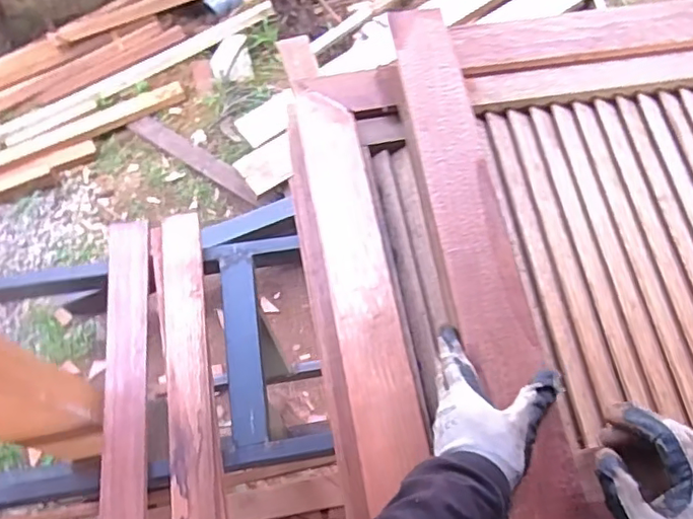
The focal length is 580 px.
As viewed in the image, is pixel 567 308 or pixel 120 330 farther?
pixel 120 330

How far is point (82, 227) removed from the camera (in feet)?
7.88

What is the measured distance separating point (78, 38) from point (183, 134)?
0.57 metres

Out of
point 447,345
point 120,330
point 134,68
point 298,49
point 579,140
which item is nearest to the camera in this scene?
point 447,345

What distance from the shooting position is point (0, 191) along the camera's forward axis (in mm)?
2458

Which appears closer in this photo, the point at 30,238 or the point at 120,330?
the point at 120,330

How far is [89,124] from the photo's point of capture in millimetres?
2552

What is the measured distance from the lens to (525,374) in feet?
1.58

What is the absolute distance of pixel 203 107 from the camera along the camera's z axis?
8.408ft

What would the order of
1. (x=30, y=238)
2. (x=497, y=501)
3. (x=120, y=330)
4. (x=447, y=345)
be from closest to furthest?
(x=497, y=501), (x=447, y=345), (x=120, y=330), (x=30, y=238)

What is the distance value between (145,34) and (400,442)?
2.55 meters

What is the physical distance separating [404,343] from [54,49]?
2.51m

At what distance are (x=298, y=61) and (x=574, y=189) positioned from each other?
30.39 inches

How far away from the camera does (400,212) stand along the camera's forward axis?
0.67 m

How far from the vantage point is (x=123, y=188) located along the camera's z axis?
2.48 metres

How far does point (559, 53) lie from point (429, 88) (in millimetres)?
167

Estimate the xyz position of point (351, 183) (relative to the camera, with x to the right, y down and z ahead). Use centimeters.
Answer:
(0.8, -8.3, 66.1)

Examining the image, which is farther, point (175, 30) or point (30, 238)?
point (175, 30)

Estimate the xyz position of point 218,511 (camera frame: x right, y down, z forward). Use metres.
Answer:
(-0.187, 0.374, 0.852)

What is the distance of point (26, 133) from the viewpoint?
249.5cm

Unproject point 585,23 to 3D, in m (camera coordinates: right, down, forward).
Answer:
(0.279, -0.271, 0.678)

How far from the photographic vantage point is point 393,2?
2.70 meters

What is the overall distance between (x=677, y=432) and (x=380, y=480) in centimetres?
25.3
